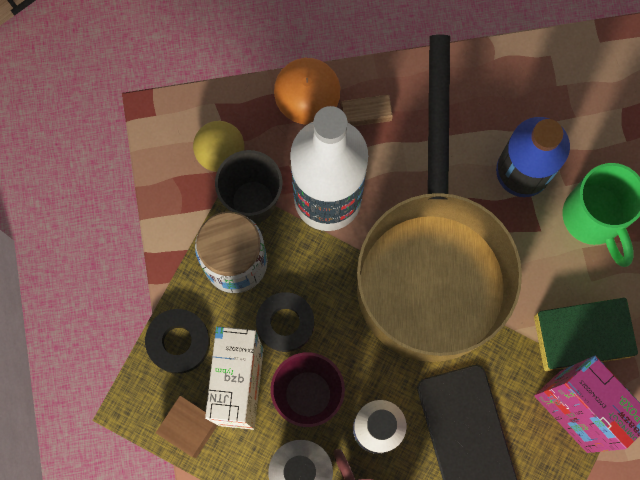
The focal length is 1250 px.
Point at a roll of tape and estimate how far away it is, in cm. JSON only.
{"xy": [160, 333], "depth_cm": 135.3}
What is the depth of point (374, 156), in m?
1.41
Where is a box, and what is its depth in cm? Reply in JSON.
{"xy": [592, 406], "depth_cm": 118.2}
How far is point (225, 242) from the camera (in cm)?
127.0
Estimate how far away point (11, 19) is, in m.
2.19
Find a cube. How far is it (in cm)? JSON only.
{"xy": [186, 427], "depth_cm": 130.7}
